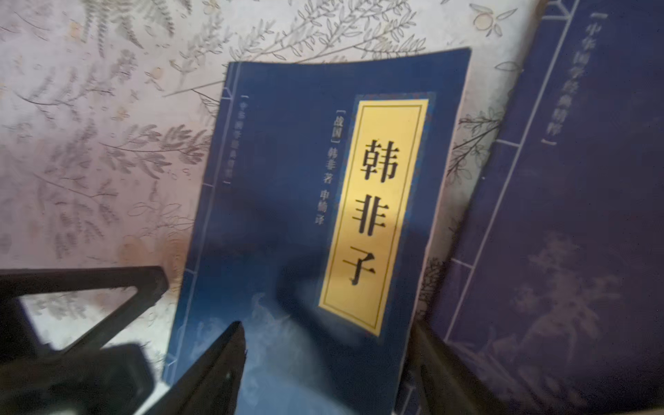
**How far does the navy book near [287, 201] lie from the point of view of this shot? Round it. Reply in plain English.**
12 cm.

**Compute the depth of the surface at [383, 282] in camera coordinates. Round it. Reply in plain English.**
Close to 10 cm.

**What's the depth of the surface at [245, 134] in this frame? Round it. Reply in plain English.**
14 cm.

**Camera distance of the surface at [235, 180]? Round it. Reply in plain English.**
14 cm from the camera.

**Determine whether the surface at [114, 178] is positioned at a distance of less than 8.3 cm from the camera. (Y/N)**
N.

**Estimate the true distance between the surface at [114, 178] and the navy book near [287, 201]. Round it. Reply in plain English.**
I'd say 15 cm.

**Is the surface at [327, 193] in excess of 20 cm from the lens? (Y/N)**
N.

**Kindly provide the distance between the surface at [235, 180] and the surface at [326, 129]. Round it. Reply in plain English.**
~6 cm

